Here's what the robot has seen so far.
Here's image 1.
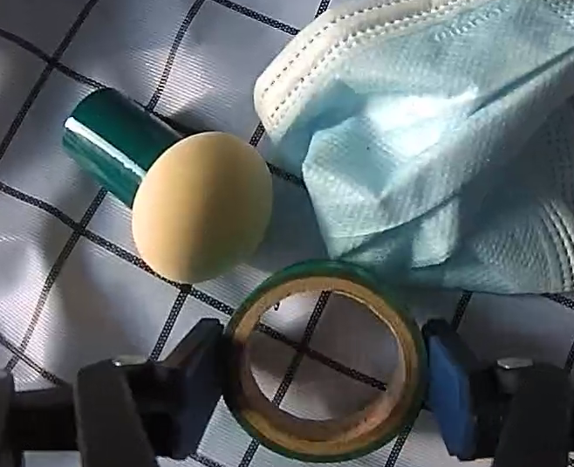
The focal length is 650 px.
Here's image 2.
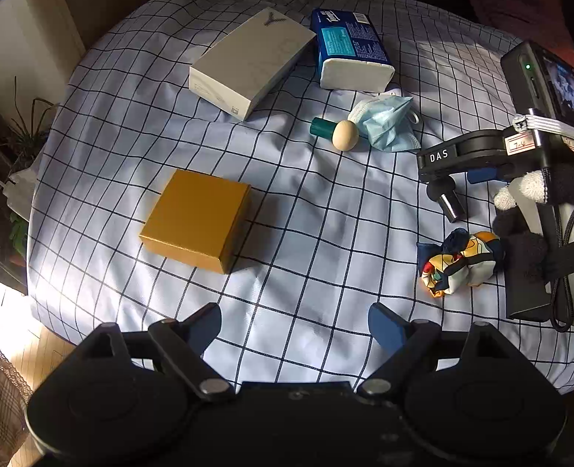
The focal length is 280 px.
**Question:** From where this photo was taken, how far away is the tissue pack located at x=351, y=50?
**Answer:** 11.9 inches

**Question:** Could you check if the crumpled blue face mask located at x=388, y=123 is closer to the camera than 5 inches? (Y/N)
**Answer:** N

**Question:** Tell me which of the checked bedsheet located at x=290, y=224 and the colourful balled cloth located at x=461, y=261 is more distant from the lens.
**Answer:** The checked bedsheet

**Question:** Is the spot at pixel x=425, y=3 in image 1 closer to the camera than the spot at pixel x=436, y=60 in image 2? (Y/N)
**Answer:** Y

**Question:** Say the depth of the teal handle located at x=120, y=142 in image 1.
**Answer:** 6.3 inches

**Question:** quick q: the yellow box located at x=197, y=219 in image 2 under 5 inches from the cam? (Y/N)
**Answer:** N

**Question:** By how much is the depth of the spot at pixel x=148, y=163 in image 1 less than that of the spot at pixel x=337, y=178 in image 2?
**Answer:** 6.2 inches

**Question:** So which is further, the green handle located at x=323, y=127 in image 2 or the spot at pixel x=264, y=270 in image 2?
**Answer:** The green handle located at x=323, y=127 in image 2

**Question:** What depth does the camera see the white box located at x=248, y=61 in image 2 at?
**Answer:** 11.6 inches

